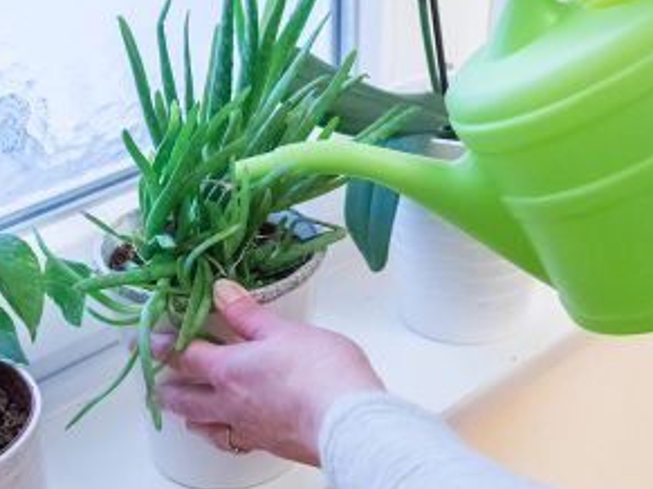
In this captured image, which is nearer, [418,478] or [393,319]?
[418,478]

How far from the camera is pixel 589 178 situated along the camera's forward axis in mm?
402

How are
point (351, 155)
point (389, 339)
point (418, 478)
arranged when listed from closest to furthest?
point (418, 478) → point (351, 155) → point (389, 339)

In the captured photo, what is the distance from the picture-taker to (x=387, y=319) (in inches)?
29.2

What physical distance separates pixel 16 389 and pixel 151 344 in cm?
6

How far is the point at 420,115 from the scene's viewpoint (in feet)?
2.00

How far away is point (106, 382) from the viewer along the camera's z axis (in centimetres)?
66

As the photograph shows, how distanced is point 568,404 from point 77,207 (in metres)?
0.42

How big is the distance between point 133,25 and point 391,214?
19 cm

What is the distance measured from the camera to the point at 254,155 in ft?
1.69

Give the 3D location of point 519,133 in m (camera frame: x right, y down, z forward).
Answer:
(0.07, -0.04, 0.40)

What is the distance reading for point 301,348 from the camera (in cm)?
47

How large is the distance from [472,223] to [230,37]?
0.15 metres

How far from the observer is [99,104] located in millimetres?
660

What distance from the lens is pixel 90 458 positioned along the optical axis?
622mm

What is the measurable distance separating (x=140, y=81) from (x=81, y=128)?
0.50 ft

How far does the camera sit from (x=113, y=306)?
49 centimetres

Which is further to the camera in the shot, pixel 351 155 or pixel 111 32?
pixel 111 32

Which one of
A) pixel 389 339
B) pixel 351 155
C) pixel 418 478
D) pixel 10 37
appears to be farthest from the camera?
pixel 389 339

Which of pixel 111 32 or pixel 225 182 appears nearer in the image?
pixel 225 182

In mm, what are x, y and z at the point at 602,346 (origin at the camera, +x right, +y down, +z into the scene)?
(206, 76, 838)

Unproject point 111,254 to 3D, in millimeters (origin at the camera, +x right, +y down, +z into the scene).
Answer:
(-104, 5, 541)

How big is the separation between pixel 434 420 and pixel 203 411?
0.14 meters
